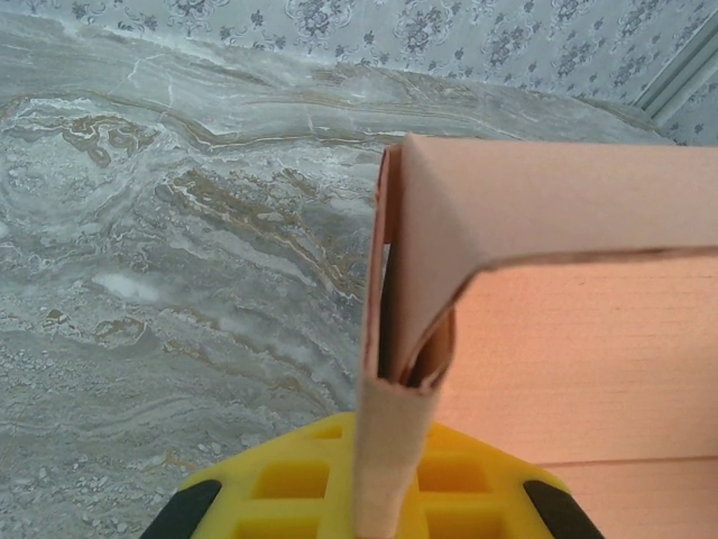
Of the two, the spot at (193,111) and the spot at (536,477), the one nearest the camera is the spot at (536,477).
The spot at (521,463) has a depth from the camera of 6.7 cm.
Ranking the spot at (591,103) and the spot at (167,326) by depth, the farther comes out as the spot at (591,103).
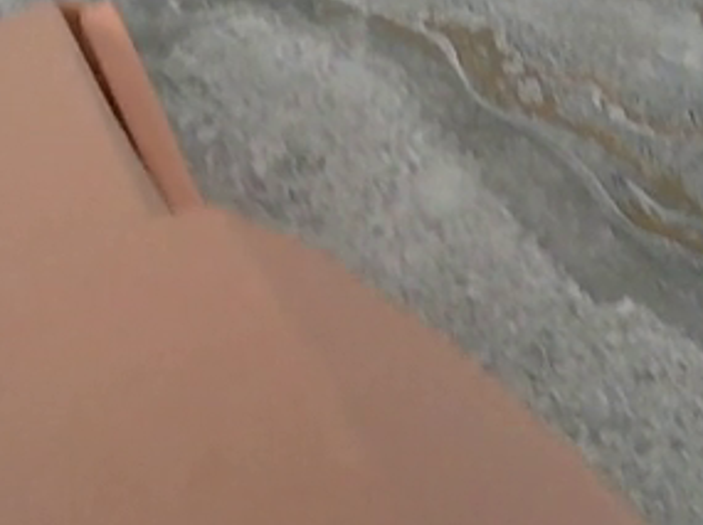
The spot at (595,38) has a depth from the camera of 19.8 cm.
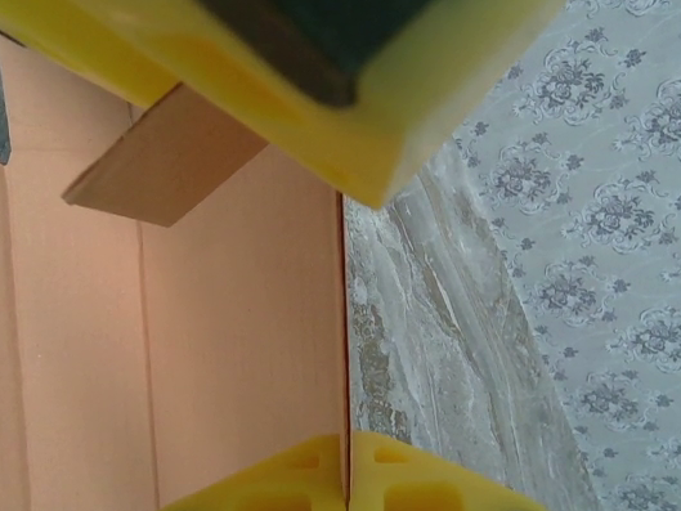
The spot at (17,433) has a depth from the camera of 14.5 cm.
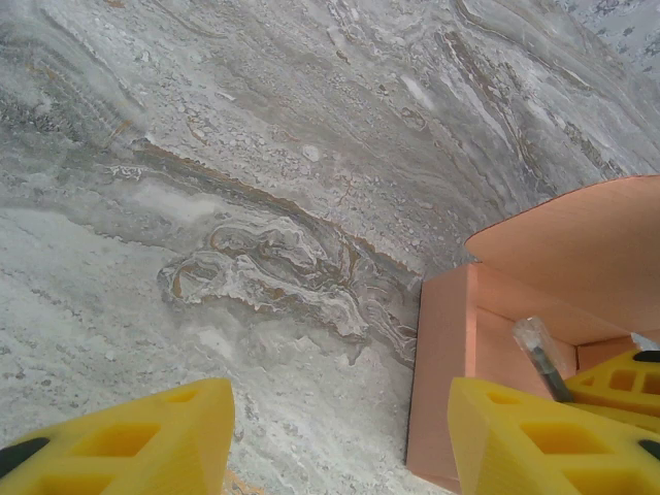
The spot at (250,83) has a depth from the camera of 22.2 cm.
